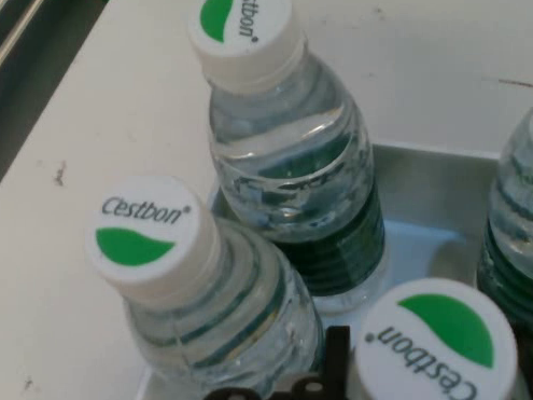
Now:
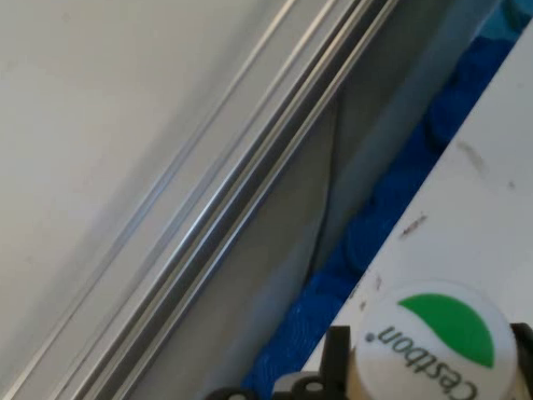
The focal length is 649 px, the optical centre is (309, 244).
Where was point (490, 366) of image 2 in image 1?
moved
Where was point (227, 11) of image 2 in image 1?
out of view
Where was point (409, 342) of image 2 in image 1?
moved
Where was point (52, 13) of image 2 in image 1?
out of view
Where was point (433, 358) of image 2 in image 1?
moved
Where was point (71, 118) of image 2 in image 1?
out of view
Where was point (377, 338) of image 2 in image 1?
moved
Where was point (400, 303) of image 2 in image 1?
moved
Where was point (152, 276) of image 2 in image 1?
out of view
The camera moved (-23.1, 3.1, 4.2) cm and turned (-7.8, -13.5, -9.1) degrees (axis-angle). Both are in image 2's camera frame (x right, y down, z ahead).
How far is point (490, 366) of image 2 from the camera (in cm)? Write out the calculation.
In image 1: it moved, so can't triangulate
Estimated depth ≈ 14.6 cm
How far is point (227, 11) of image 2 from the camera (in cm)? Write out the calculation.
In image 1: out of view, so can't triangulate
Estimated depth ≈ 49.3 cm
